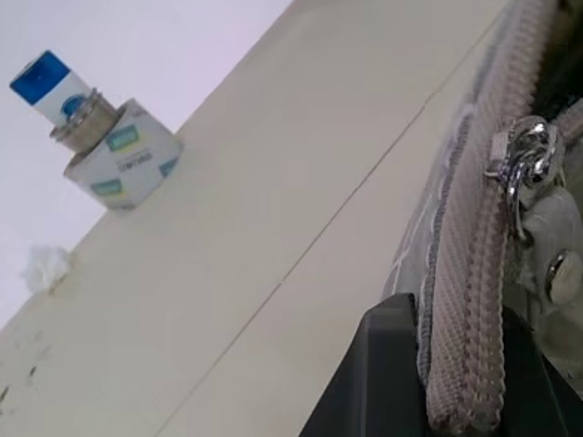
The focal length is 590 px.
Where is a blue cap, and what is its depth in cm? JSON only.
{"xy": [41, 76], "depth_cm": 47.7}
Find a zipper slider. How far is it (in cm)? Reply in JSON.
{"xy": [524, 166], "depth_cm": 7.2}
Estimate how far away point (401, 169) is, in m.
0.300
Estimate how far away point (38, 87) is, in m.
0.478
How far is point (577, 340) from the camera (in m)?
0.090
